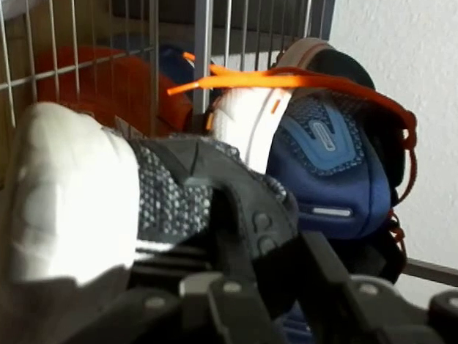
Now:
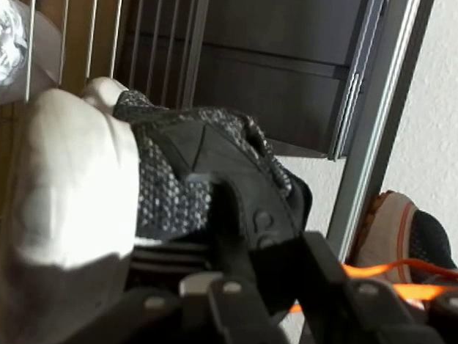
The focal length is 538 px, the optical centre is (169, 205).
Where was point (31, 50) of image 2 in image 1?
out of view
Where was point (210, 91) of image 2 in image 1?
out of view
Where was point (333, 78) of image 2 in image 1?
out of view
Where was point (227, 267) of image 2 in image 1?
on the gripper
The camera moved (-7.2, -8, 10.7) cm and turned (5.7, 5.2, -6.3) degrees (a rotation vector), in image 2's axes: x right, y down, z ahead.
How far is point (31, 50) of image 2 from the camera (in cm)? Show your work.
Same point in image 1: out of view, so can't triangulate
Depth by eye ~ 51.6 cm
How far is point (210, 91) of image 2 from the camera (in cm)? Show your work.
Same point in image 1: out of view, so can't triangulate
Depth by eye ~ 78.4 cm
